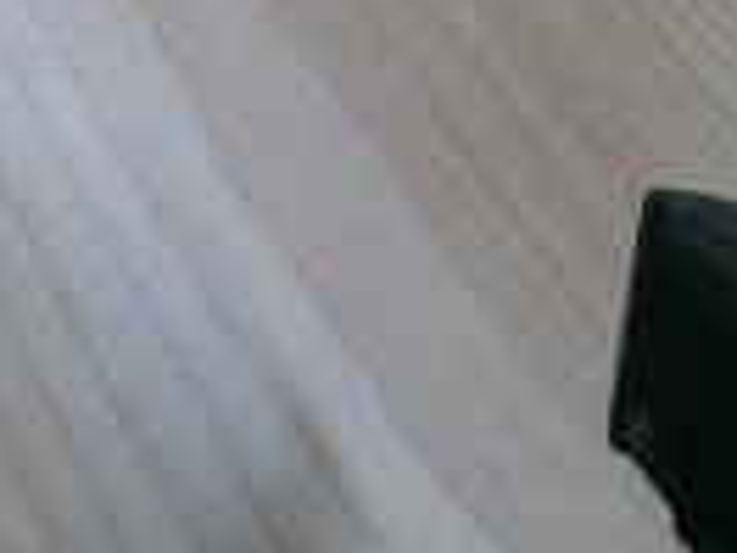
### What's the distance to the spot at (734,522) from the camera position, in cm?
9.3 cm

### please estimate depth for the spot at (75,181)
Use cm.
15.4 cm

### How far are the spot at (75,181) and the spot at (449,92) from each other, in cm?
5.4 cm

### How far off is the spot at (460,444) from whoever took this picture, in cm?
16.0 cm

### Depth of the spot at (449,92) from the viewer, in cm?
17.3 cm

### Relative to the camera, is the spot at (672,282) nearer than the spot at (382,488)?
yes

